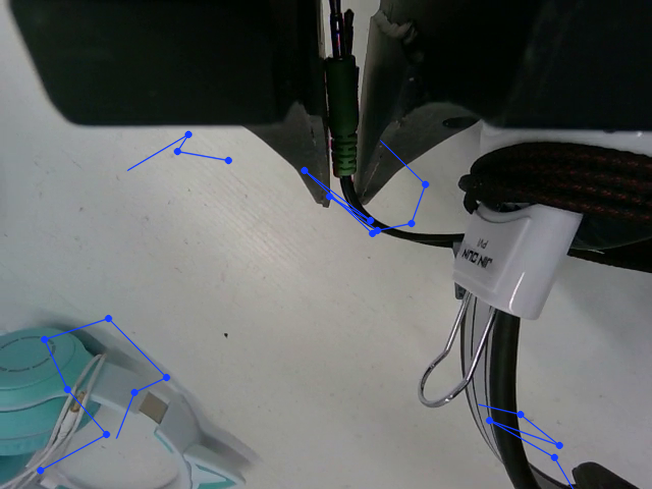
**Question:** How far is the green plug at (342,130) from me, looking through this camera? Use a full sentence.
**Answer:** Measured from the camera, the green plug at (342,130) is 4.6 in away.

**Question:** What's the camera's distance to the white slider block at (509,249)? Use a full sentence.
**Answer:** Relative to the camera, the white slider block at (509,249) sits at a depth of 4.4 in.

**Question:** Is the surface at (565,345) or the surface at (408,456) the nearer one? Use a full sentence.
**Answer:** Comparing how far the surface at (565,345) and the surface at (408,456) are from the camera, the nearer is the surface at (565,345).

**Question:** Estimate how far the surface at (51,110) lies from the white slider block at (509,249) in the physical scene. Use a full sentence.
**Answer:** The white slider block at (509,249) and the surface at (51,110) sit about 11.1 in from each other.

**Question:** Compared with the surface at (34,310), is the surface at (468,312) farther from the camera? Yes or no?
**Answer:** No

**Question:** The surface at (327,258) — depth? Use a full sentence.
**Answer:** The surface at (327,258) lies at roughly 10.2 in from the camera.

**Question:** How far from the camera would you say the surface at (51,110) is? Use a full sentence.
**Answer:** The distance between the lens and the surface at (51,110) is 10.0 in.

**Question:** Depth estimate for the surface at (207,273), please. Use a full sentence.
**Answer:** The surface at (207,273) is at a depth of 10.9 in.

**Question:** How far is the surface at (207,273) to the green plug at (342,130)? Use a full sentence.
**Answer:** Measured in 3D, the distance from the surface at (207,273) to the green plug at (342,130) is 7.4 in.

